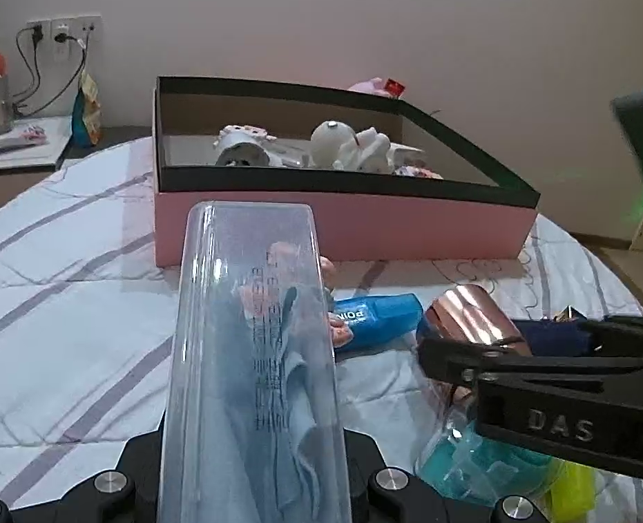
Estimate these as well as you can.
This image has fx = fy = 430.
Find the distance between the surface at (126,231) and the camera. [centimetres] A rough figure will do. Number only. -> 24
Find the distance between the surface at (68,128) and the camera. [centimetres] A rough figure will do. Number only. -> 105
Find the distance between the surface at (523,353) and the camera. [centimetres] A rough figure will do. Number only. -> 17
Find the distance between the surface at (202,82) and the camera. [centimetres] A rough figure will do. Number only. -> 38
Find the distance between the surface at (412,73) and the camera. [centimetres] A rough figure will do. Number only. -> 148
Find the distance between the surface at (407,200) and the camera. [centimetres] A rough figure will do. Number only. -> 26
